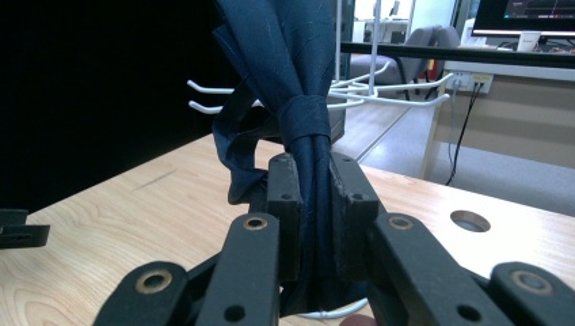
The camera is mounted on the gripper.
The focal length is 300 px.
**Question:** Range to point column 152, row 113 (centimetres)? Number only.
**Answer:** 106.1

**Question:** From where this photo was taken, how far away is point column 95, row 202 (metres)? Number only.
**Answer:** 0.456

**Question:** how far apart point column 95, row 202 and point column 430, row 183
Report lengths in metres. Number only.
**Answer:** 0.544

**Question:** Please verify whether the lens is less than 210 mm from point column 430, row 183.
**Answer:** No

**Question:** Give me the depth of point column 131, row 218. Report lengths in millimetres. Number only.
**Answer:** 423

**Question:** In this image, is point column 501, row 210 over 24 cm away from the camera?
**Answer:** Yes

